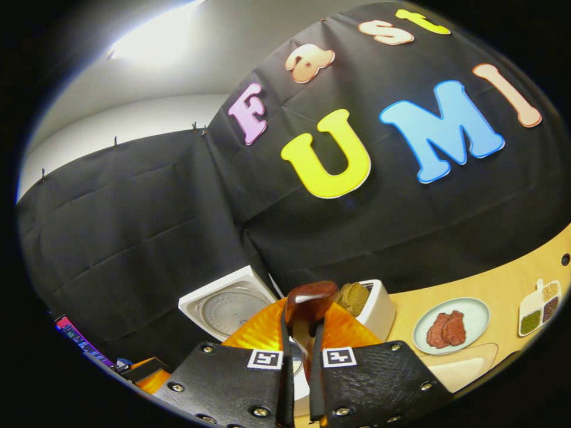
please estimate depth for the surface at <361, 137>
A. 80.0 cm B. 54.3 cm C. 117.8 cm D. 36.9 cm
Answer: B. 54.3 cm
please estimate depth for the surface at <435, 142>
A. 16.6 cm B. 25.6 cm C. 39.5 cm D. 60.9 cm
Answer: C. 39.5 cm
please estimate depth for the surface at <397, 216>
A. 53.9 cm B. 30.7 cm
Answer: A. 53.9 cm
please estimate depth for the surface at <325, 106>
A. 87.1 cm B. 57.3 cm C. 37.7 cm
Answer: B. 57.3 cm
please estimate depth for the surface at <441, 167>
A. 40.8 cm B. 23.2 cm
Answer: A. 40.8 cm
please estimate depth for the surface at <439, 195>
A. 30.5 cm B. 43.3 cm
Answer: B. 43.3 cm
